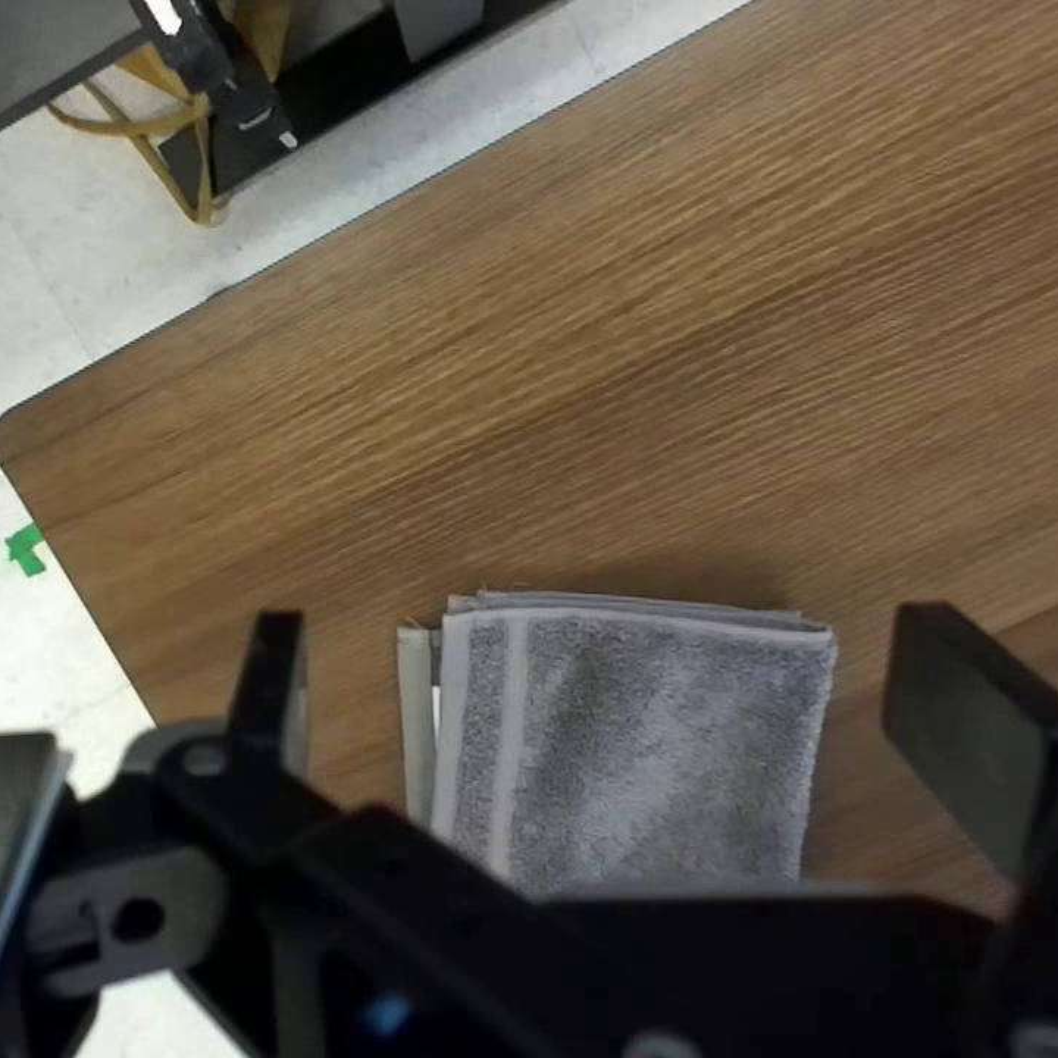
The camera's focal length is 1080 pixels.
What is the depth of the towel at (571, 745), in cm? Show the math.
Physical size ~ 17.0 cm
Edge pixels: (434, 736), (814, 762)
Apparent size = sqrt((814 - 434)**2 + (762 - 736)**2) = 381 px
Depth = focal length * physical size / apparent size = 1080 * 17.0 / 381 = 48.2 cm
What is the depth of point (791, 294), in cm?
45.3
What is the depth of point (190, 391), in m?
0.47
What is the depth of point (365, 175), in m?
1.12
